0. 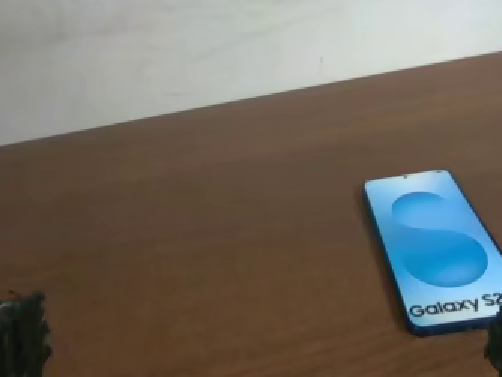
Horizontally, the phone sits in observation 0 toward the right.
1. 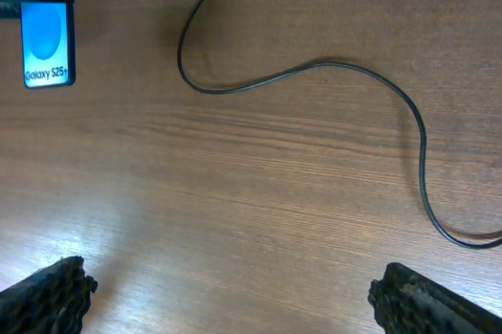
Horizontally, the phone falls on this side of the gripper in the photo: left
